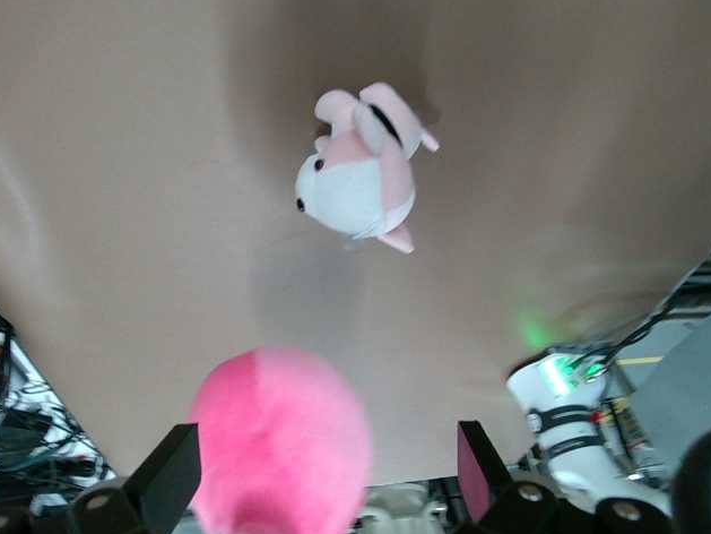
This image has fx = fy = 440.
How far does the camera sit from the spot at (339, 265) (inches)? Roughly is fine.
26 inches.

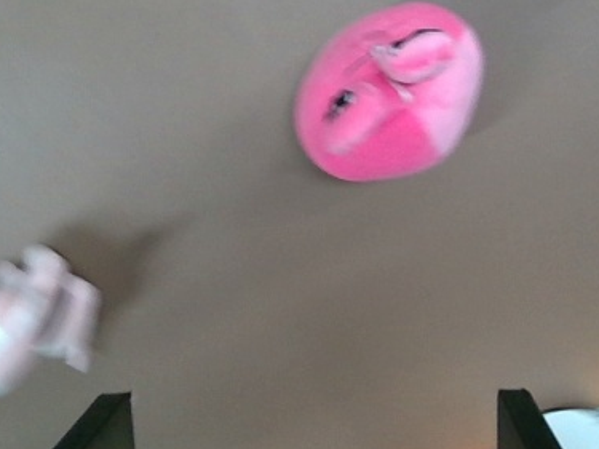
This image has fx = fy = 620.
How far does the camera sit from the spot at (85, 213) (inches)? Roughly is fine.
29 inches.

